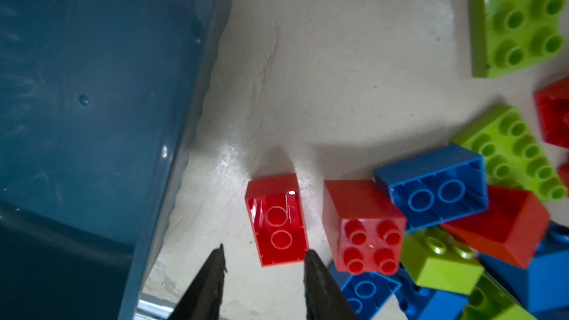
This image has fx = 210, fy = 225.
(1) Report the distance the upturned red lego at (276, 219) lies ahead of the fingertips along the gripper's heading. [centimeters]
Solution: 2.7 cm.
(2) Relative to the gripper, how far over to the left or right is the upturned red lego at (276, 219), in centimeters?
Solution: 0.5 cm to the right.
